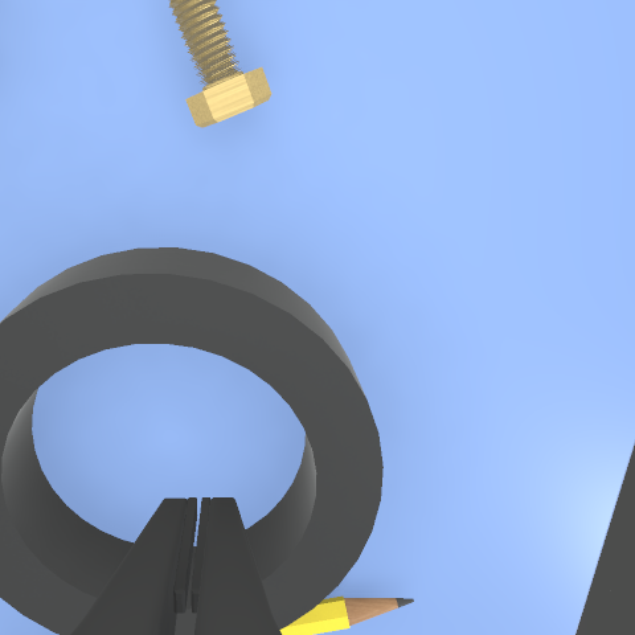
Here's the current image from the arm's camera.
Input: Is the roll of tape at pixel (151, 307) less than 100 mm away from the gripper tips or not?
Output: Yes
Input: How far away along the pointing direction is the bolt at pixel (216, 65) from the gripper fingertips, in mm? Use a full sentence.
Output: Projected onto the approach axis, the distance from the fingertips to the bolt at pixel (216, 65) comes to 10 mm.
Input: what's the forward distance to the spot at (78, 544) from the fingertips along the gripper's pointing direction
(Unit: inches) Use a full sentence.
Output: The forward distance from the fingertips along the tool axis to the spot at (78, 544) is 1.0 in.
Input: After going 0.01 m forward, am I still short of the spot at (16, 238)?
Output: Yes
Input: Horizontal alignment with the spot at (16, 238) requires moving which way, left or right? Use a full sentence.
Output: To center on the spot at (16, 238), the arm must translate left.
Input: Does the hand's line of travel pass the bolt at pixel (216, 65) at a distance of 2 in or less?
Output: No
